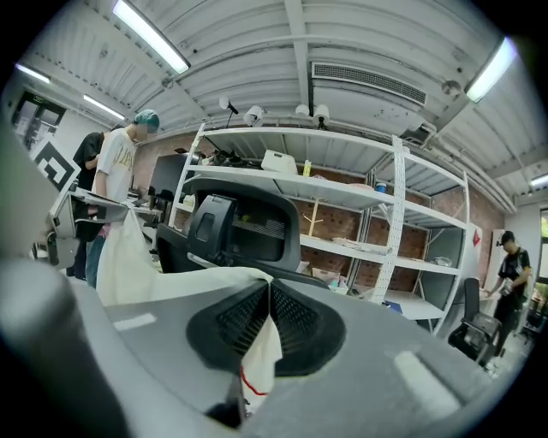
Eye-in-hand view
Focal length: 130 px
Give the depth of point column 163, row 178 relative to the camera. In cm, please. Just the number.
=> 158.6
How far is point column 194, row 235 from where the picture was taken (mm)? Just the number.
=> 206
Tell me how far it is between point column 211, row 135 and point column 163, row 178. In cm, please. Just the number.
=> 108.5
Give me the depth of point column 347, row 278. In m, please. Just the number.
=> 1.229
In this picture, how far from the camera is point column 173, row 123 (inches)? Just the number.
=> 91.8
